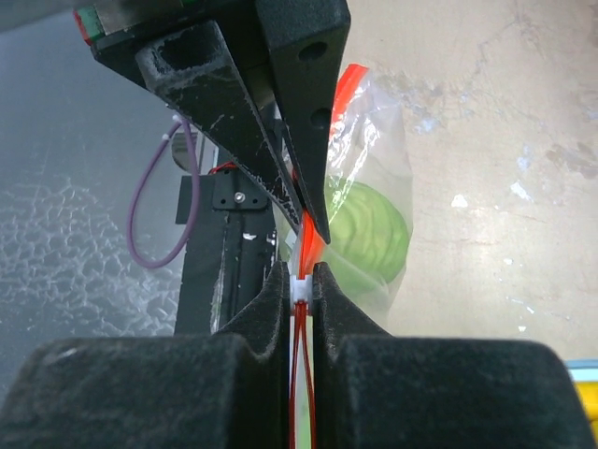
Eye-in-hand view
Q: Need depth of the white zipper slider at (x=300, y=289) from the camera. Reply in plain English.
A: From the lens, the white zipper slider at (x=300, y=289) is about 4.7 in away.
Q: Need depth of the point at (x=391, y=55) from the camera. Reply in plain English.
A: From the lens, the point at (x=391, y=55) is about 19.8 in away.
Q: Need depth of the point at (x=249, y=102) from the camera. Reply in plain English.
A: From the lens, the point at (x=249, y=102) is about 4.2 in away.
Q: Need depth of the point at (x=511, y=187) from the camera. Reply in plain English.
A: From the lens, the point at (x=511, y=187) is about 16.8 in away.
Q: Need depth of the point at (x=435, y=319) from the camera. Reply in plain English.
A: From the lens, the point at (x=435, y=319) is about 15.5 in away.
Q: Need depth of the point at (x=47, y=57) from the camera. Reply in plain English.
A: From the lens, the point at (x=47, y=57) is about 22.4 in away.
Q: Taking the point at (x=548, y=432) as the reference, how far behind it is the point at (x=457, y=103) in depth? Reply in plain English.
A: Measured from the camera, the point at (x=457, y=103) sits behind the point at (x=548, y=432) by 17.3 in.
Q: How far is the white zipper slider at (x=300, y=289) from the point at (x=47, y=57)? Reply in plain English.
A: In the real scene, the white zipper slider at (x=300, y=289) and the point at (x=47, y=57) are separated by 26.4 in, point to point.
